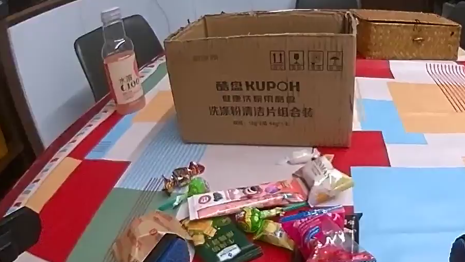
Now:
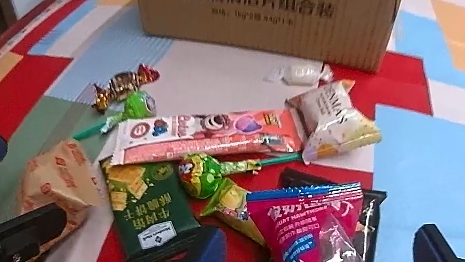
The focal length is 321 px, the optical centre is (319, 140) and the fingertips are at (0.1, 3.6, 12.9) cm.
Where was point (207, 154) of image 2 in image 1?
[252, 206]
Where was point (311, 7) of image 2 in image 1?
[298, 112]
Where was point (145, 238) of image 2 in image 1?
[221, 255]
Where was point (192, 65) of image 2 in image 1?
[226, 159]
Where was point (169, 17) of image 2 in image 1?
[203, 129]
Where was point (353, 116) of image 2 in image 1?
[335, 173]
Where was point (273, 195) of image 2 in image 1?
[292, 217]
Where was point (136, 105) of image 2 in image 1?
[198, 185]
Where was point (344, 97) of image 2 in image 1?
[328, 164]
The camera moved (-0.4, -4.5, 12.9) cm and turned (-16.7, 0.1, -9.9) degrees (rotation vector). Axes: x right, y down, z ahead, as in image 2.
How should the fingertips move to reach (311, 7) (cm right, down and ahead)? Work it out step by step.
Match in image 1: (298, 112)
Lens distortion: small
Corrected for the turn = (298, 112) rotated by (16.7, -0.1, 9.9) degrees = (310, 9)
Shift in y = 9 - 7 = 2 px, too small to triangulate
Depth by eye ≈ 23.3 cm
Right of the camera ≈ -0.6 cm
Down from the camera ≈ -10.3 cm
Offset = (right, down, depth) - fingertips = (-0.6, -10.3, 23.3) - (0.1, 3.6, 12.9) = (-0.7, -13.9, 10.4) cm
Between the fingers? no
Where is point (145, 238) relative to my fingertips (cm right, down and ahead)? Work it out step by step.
Match in image 1: (221, 255)
Lens distortion: noticeable, but triangulation still works here
Corrected for the turn = (221, 255) rotated by (16.7, -0.1, 9.9) degrees = (216, 140)
Shift in y = 140 - 238 = -98 px
Pixels from centre = 140 - 140 = 0 px
Depth = (focal length * move down - pixels from centre * move ahead) / shift = (321 * (-4.5) - 0 * 12.9) / (-98) = (-1444.5 - 0) / (-98) = -1444.5 / (-98) = 14.7 cm
Right of the camera ≈ -9.3 cm
Down from the camera ≈ 5.2 cm
Offset = (right, down, depth) - fingertips = (-9.3, 5.2, 14.7) - (0.1, 3.6, 12.9) = (-9.4, 1.6, 1.8) cm
Between the fingers? no
